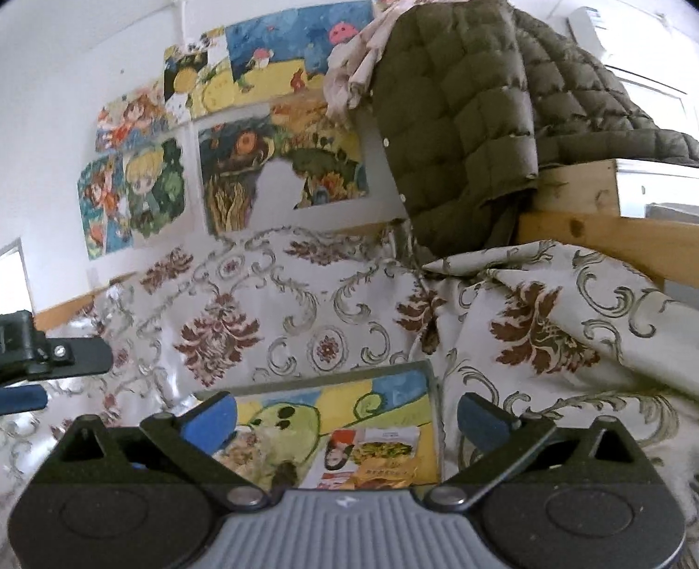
The scene depth at the patterned cloth at (250, 314) is 59.3 cm.
The scene depth at the painted board at (389, 383) is 40.3 cm.
Looking at the spot at (506, 226) and the spot at (567, 290), the one further back is the spot at (506, 226).
Between the spot at (257, 342) and the spot at (145, 228), the lens is nearest to the spot at (257, 342).
The camera sees the spot at (498, 66) at a depth of 46.0 cm.
Relative to the camera, the spot at (239, 294) is deeper than the spot at (504, 403) by 33.9 cm.
The distance of the spot at (506, 226) from the patterned cloth at (250, 314) is about 47.3 cm.
The 3D distance between the spot at (145, 228) and the painted board at (389, 383) comes to 105.6 cm.
